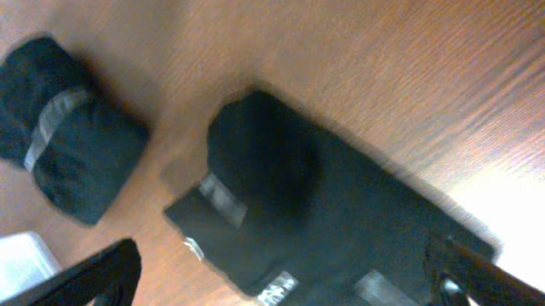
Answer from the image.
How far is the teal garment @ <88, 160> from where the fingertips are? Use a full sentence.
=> The teal garment @ <88, 160> is located 21.1 cm from the end effector's fingertips.
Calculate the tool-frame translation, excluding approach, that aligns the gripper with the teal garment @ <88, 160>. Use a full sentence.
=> In the end effector's frame, pointing the fingers straight at the teal garment @ <88, 160> calls for a shift of 15.6 cm left and 3.3 cm down.
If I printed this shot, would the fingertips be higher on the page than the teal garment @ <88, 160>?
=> No.
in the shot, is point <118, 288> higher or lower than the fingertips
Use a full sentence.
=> In the shot, point <118, 288> appears lower than the fingertips.
